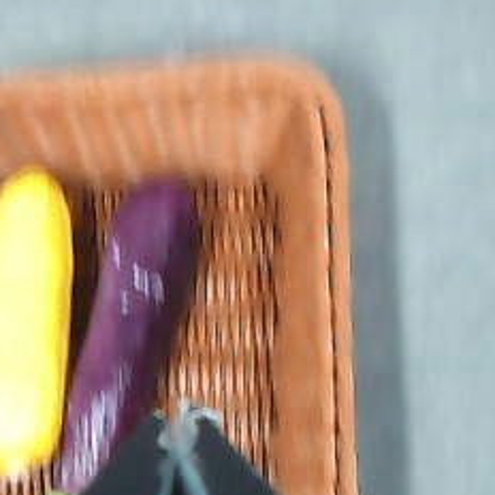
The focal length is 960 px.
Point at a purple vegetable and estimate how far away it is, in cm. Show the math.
Pixel: (124, 329)
Edge pixels: (88, 327), (169, 348)
Apparent size = √((169 - 88)² + (348 - 327)²) = 84 px
Actual size ≈ 3.5 cm
Distance from the camera = focal length · actual size / apparent size = 960 · 3.5 / 84 = 40.0 cm
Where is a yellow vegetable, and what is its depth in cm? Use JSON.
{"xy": [18, 325], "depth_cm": 40.6}
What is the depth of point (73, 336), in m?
0.437
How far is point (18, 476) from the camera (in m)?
0.425
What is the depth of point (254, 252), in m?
0.447
